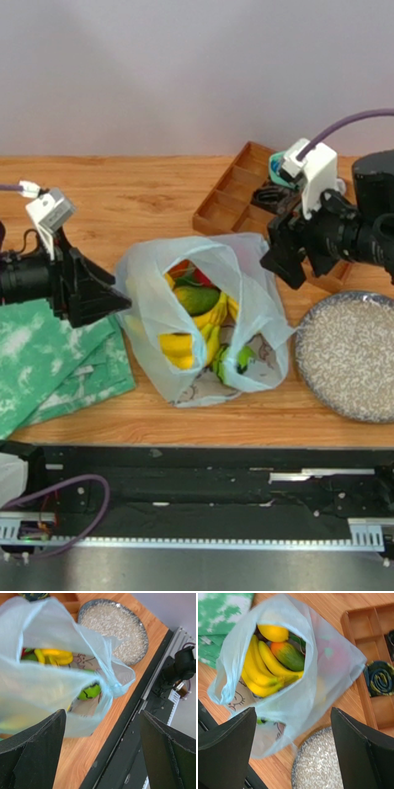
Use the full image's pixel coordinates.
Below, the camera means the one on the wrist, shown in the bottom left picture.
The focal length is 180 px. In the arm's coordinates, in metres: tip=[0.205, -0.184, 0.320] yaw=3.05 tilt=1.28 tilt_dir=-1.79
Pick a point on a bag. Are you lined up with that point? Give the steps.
Bag: at (8, 683)
Going straight down, the gripper lands at: (51, 744)
Error right in the picture: about -0.095 m
Error up in the picture: about 0.071 m
Picture right, in the arm's axes = (cos(yaw), sin(yaw)) = (cos(3.05), sin(3.05)) = (-0.996, 0.091)
Picture up, in the arm's axes = (-sin(yaw), cos(yaw)) = (-0.091, -0.996)
Move = error right * picture right + error up * picture up = -0.095 * (-0.996, 0.091) + 0.071 * (-0.091, -0.996) = (0.088, -0.079) m
Goal = tip + move = (0.205, -0.184) + (0.088, -0.079) = (0.293, -0.263) m
Length of the move = sqrt(0.088^2 + (-0.079)^2) = 0.118 m
Lined up (within 0.02 m)? 0.118 >= 0.02, so no
